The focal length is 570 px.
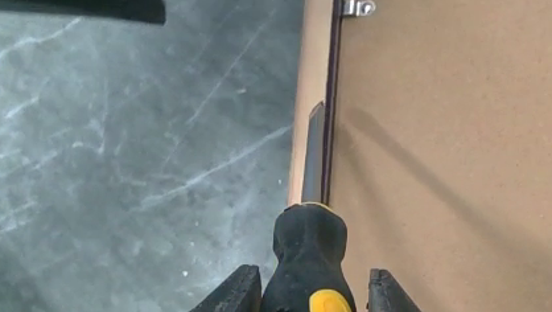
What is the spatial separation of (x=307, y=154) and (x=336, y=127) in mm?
19

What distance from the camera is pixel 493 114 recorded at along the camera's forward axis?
238mm

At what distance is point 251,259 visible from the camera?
28.1 centimetres

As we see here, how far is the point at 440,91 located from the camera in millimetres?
251

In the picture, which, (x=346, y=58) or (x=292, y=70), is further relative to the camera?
(x=292, y=70)

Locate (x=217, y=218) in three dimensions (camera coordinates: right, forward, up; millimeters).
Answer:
(-29, 295, -32)

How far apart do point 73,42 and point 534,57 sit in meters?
0.270

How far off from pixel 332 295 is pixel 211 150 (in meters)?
0.195

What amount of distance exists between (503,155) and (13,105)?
300 mm

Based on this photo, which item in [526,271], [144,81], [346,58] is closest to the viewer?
[526,271]

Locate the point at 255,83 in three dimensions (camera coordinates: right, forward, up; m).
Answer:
(-0.010, 0.306, 0.037)

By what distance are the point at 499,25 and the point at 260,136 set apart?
0.125 meters

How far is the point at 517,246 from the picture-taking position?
220 millimetres

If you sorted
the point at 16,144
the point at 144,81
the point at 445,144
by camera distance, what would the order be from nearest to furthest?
1. the point at 445,144
2. the point at 144,81
3. the point at 16,144

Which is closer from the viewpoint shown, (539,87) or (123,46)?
(539,87)

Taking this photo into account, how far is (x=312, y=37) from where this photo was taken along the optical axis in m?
0.280

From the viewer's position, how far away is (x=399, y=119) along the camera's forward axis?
0.257 m

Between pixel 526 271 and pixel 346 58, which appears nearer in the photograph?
pixel 526 271

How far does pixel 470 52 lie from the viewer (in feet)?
0.820

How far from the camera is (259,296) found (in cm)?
13.8

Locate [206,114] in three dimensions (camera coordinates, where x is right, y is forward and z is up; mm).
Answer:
(-36, 315, 22)

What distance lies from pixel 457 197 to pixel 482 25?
0.255ft

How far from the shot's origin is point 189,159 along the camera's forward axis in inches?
12.30
